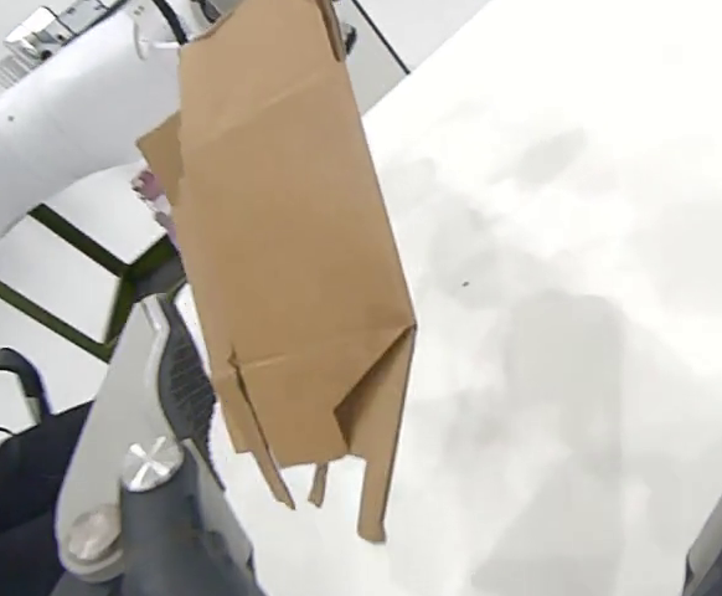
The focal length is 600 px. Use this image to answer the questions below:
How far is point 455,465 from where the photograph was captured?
1.073 ft

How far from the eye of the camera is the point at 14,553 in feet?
2.462

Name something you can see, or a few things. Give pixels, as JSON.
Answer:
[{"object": "carton", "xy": [290, 214]}]

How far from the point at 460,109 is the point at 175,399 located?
50.9 centimetres

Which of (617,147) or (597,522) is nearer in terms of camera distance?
(597,522)

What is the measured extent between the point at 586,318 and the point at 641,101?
0.185 metres

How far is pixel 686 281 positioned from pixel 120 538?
0.278 meters

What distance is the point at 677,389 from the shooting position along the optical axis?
0.253 meters

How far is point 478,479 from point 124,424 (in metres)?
0.240

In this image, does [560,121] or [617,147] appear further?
[560,121]

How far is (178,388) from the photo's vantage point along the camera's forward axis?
4.36 inches

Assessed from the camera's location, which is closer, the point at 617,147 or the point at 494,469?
the point at 494,469

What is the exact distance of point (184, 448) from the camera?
0.095 m

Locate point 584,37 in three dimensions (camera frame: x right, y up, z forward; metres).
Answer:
(0.193, 0.235, 0.484)

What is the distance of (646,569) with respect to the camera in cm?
22.3

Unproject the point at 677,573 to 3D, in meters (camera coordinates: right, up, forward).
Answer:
(0.120, -0.108, 0.212)

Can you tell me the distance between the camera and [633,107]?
15.23 inches

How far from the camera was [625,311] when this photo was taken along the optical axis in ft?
0.978
